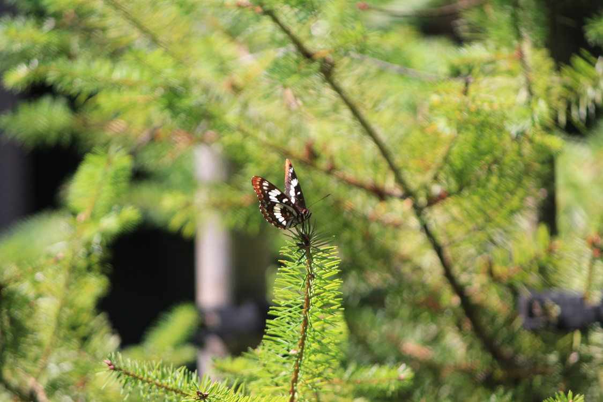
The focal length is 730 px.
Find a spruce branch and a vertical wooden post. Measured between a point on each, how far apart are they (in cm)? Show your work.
Spruce branch: pixel (402, 180), depth ≈ 43.4 cm
Vertical wooden post: pixel (211, 252), depth ≈ 68.1 cm
Difference across the image ≈ 15.5 cm
Depth difference = 68.1 − 43.4 = 24.7 cm
Distance = √(difference across the image² + depth difference²) = √(15.5² + 24.7²) = 29.2 cm
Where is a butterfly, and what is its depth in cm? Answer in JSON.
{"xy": [282, 201], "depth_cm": 37.4}
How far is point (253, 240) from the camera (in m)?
0.68
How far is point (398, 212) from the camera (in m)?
0.50
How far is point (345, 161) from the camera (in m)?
0.49
